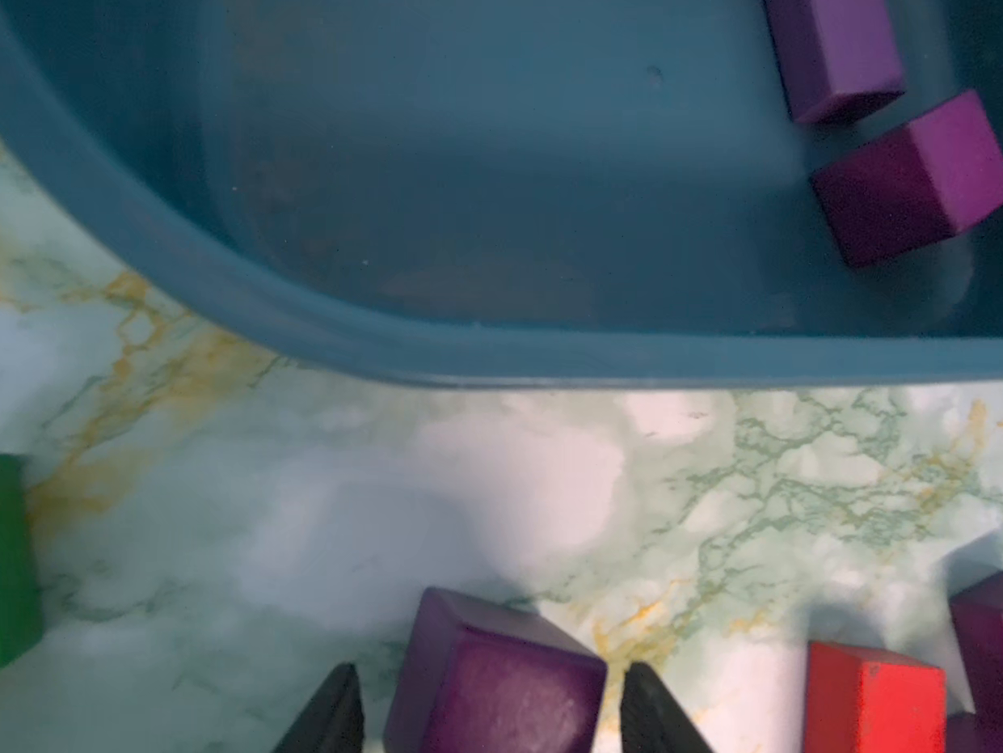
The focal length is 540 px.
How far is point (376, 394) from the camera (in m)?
0.117
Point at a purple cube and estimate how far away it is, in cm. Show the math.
Pixel: (916, 186)
Edges: (887, 132), (944, 240)
Span in the image = √((944 − 887)² + (240 − 132)²) = 122 px
Actual span ≈ 2.9 cm
Depth = focal length × actual span / span in the image = 540 × 2.9 / 122 = 12.8 cm
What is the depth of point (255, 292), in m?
0.048
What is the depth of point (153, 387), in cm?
10.3
